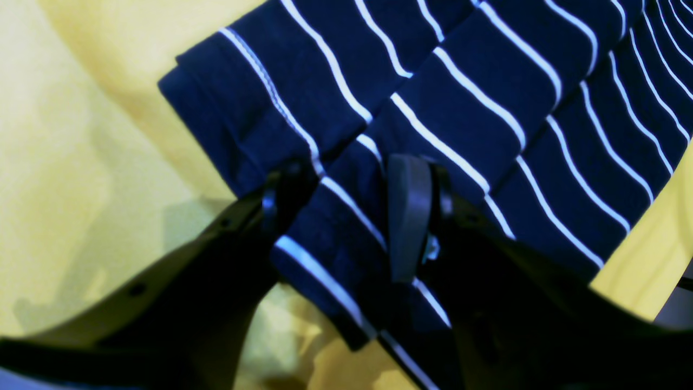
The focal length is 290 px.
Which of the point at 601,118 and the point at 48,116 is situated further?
the point at 601,118

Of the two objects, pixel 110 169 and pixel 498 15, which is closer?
pixel 110 169

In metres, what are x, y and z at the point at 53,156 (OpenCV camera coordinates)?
(-0.099, -0.014, 0.096)

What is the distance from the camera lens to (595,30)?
0.155m

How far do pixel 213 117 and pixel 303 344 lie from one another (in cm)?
9.6

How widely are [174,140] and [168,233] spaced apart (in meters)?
0.034

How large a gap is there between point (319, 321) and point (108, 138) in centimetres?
10.2

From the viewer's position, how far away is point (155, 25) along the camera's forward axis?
10.3 centimetres

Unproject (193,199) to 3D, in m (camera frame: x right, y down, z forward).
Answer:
(-0.058, 0.000, 0.107)

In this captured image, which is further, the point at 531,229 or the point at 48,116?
the point at 531,229

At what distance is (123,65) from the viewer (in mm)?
101

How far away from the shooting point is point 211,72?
10.8 cm

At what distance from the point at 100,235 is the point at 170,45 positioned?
0.233ft

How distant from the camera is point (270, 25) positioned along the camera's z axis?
0.115m

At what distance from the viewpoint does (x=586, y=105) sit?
0.168 m

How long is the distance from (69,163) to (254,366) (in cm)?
9.8

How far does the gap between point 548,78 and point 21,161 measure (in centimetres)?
21.9

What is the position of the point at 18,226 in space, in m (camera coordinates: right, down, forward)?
(-0.110, 0.009, 0.094)

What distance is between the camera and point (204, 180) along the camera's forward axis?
0.109 metres

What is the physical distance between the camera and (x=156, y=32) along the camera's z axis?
10.3 centimetres

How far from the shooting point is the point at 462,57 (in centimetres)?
13.9
